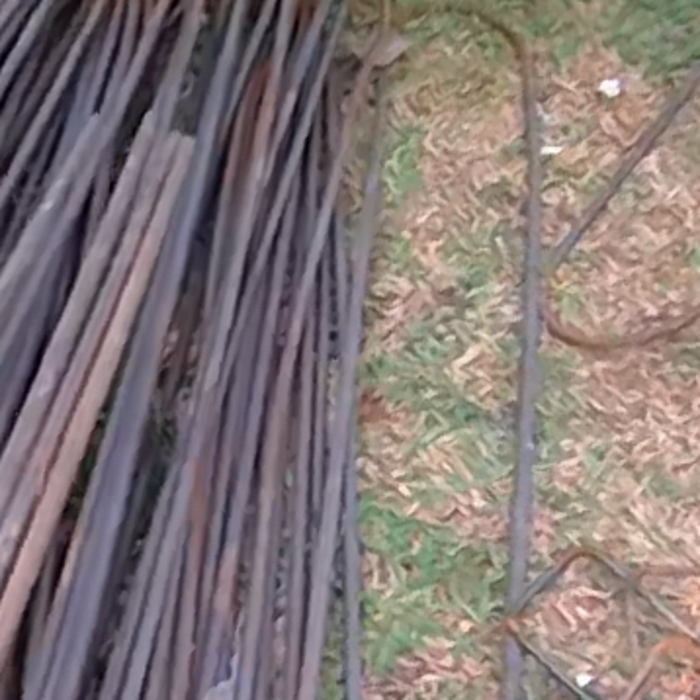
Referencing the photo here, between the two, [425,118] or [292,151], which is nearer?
[292,151]

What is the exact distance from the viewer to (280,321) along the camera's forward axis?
1168 mm

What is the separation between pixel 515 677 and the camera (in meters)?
0.924

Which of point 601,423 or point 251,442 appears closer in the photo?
point 251,442

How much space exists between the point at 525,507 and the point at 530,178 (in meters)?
0.540

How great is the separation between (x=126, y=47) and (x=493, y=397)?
62.8 cm

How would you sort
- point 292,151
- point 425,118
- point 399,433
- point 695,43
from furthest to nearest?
point 695,43, point 425,118, point 292,151, point 399,433

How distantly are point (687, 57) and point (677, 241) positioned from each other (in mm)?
499

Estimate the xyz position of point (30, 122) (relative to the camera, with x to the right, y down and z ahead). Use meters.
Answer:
(-0.354, -0.251, 1.303)

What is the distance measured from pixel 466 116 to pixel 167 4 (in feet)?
1.311

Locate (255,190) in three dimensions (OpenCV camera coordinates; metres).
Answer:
(-0.102, -0.172, 1.259)

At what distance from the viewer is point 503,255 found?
51.70 inches

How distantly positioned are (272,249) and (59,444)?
58.1 centimetres

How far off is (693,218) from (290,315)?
1.796 feet

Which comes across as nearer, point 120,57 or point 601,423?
point 601,423

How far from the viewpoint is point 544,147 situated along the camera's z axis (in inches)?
58.22

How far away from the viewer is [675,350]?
1.198 m

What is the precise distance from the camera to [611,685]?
3.014 feet

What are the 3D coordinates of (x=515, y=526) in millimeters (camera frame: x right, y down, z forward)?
(152, 163, 1030)

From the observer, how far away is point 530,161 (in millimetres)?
1459

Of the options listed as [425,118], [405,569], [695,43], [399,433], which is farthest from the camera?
[695,43]

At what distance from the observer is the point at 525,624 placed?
3.146 feet

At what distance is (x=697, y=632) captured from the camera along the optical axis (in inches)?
37.54
